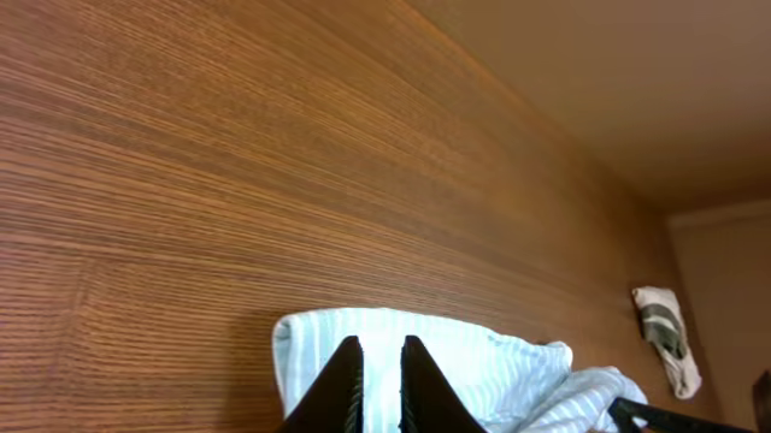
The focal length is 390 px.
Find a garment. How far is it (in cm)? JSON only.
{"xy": [657, 304], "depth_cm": 51.8}
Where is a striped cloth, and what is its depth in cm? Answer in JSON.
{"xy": [523, 395], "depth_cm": 29.2}
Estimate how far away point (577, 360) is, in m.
0.38
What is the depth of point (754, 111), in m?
0.48
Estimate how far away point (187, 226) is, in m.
0.18
